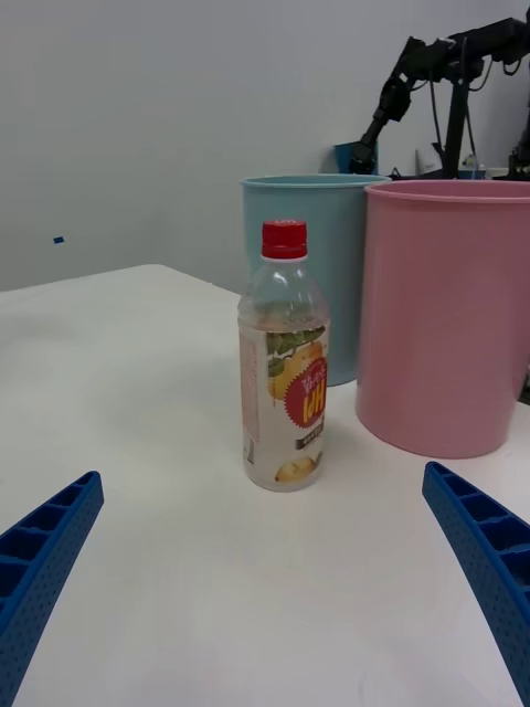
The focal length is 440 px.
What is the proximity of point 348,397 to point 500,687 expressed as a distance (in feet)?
0.95

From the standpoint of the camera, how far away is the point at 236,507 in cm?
33.7

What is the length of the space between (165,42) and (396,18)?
1.23m

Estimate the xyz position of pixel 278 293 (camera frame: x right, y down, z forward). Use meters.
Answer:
(0.012, -0.042, 0.290)

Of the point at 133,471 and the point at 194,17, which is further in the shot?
the point at 194,17

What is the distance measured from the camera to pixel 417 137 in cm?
230.8

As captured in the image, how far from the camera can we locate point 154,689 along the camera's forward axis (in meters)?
0.22

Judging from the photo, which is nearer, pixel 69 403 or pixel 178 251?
pixel 69 403

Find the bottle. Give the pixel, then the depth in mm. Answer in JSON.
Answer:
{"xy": [285, 359], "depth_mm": 302}

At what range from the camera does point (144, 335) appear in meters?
0.65

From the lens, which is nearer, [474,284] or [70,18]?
[474,284]

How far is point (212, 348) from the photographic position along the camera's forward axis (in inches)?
23.85

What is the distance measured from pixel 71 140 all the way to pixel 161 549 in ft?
4.44

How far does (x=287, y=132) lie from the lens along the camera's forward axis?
177.0cm

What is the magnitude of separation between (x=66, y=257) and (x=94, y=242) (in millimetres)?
103

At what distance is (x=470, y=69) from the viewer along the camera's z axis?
793 mm

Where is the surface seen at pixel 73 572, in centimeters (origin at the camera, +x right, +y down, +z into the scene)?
(-12.5, 14.4, 28.6)

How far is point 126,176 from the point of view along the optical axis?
1.42m
